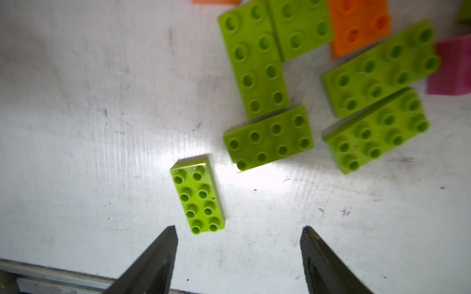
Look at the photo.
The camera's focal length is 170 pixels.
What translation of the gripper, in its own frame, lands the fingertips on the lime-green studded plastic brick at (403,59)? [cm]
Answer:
Right by 10.6 centimetres, then up by 8.7 centimetres, then forward by 5.6 centimetres
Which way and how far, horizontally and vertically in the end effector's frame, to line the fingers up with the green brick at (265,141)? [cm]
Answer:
Right by 2.0 centimetres, then up by 3.6 centimetres
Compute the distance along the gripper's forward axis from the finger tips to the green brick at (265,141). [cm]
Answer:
Approx. 4.7 centimetres
